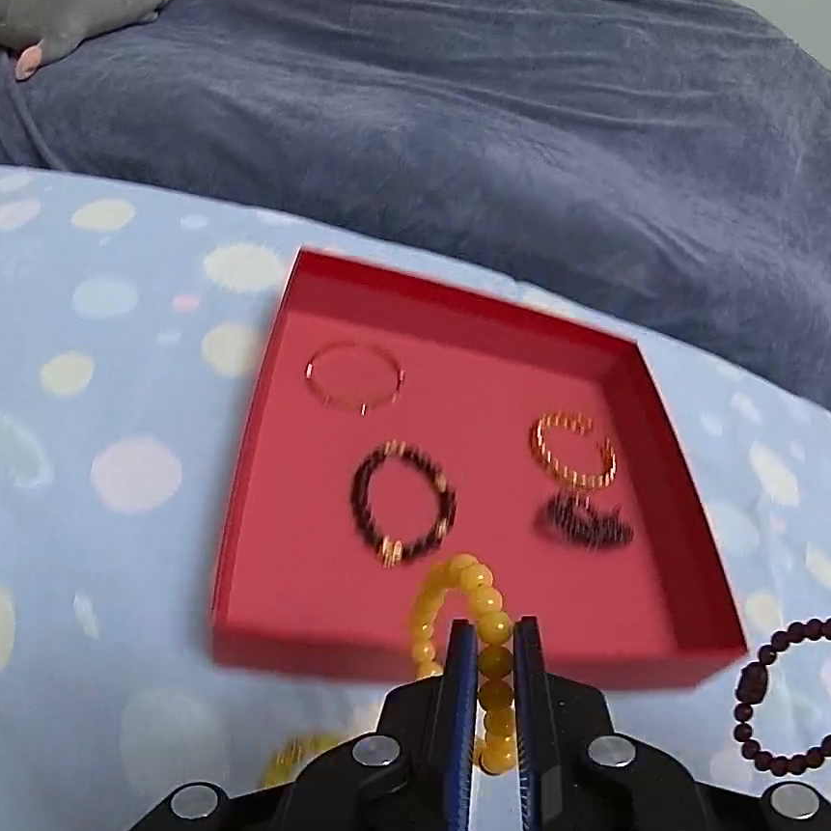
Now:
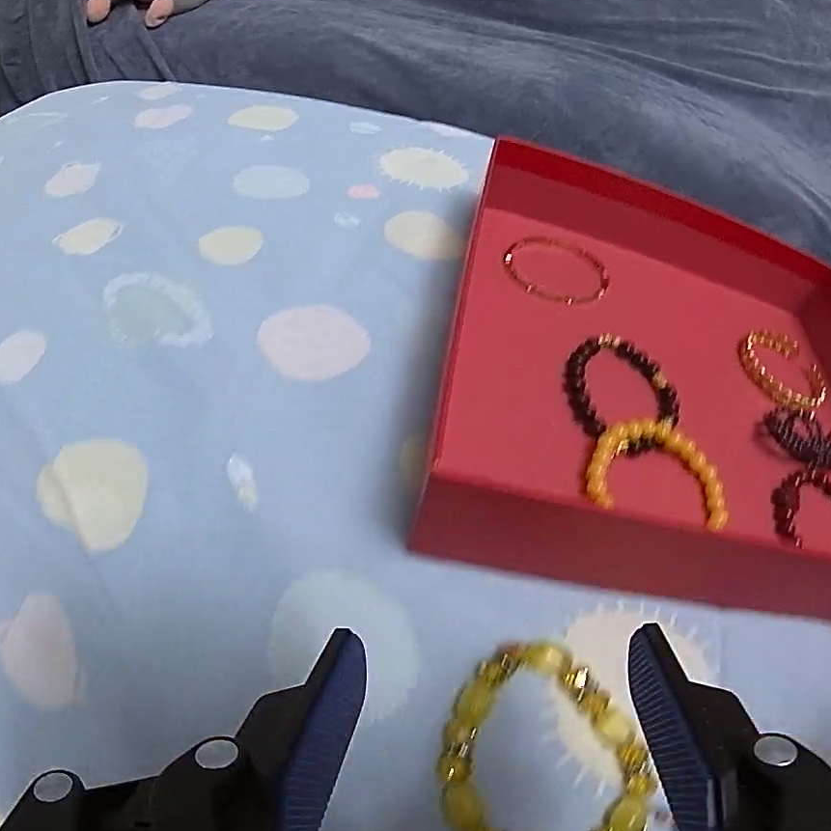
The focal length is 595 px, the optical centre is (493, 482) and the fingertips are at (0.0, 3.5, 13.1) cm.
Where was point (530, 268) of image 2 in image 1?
[329, 377]
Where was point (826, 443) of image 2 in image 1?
[605, 526]
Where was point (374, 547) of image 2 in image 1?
[189, 664]
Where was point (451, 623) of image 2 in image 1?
[252, 722]
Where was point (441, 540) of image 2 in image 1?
[240, 656]
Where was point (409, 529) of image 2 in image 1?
[212, 651]
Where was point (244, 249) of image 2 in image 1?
[79, 378]
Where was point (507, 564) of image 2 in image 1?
[296, 669]
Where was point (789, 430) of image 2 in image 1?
[571, 516]
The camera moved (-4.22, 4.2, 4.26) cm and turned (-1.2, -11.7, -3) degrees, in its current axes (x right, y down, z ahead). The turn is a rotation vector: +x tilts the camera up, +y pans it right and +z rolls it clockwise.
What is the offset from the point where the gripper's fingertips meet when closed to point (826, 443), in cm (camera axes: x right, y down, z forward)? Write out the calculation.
Same point in image 1: (605, 526)
Lens distortion: too large to triangulate
Depth ≈ 27.6 cm
Right of the camera ≈ 17.4 cm
Down from the camera ≈ -2.0 cm
From the fingertips = (right, down, depth) − fingertips = (17.4, -2.0, 27.6) − (0.0, 3.5, 13.1) = (17.4, -5.5, 14.5) cm
Would the fingertips close on that exact spot? no
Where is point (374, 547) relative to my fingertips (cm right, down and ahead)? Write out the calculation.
Same point in image 1: (189, 664)
Lens distortion: too large to triangulate
Depth ≈ 18.9 cm
Right of the camera = (x − centre x) × depth / focal length = (374 − 493) × 18.9 / 595 = -3.8 cm
Down from the camera = (y − centre y) × depth / focal length = (547 − 482) × 18.9 / 595 = 2.1 cm
From the fingertips = (right, down, depth) − fingertips = (-3.8, 2.1, 18.9) − (0.0, 3.5, 13.1) = (-3.8, -1.4, 5.8) cm
Would the fingertips close on that exact spot? no
